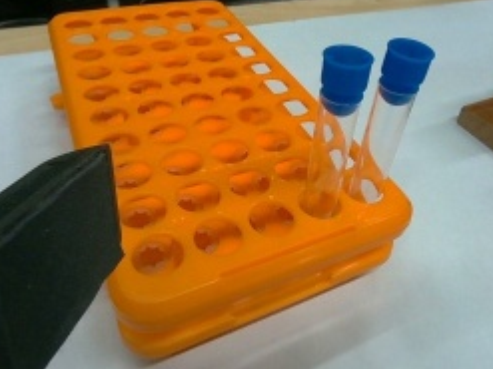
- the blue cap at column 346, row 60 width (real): 0.6 inches
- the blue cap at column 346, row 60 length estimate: 0.9 inches
